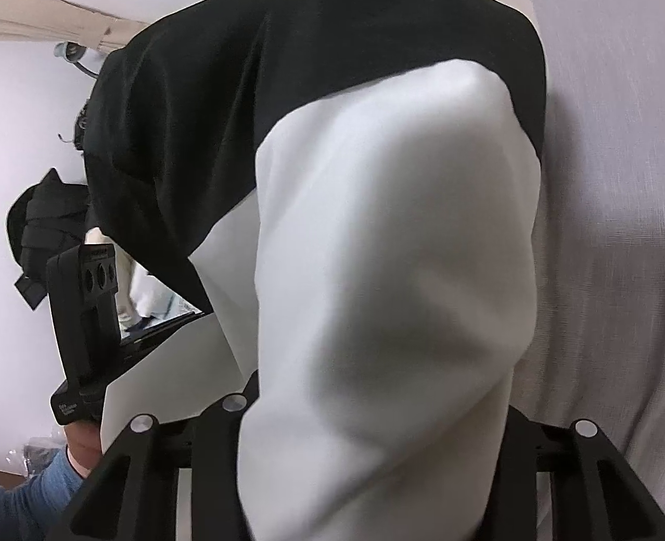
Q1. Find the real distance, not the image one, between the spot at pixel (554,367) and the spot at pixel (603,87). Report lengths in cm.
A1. Approximately 16.3 centimetres

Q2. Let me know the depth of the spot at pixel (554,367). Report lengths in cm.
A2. Approximately 12.2 centimetres

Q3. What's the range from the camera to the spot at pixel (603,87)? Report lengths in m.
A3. Approximately 0.111 metres

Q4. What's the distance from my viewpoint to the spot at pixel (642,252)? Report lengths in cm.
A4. Approximately 9.6 centimetres

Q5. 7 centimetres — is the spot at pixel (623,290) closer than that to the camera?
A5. Nope

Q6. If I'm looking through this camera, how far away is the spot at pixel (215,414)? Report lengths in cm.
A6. Approximately 7.5 centimetres

